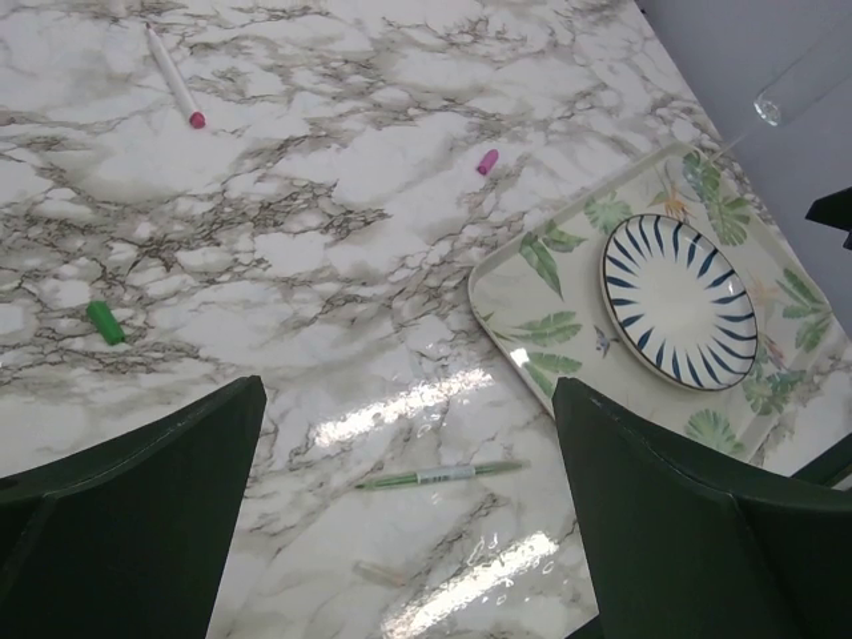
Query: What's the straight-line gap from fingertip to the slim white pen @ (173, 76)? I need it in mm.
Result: About 432 millimeters straight-line.
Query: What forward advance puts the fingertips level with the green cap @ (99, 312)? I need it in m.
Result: 0.152 meters ahead.
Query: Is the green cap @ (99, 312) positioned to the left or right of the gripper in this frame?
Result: Left!
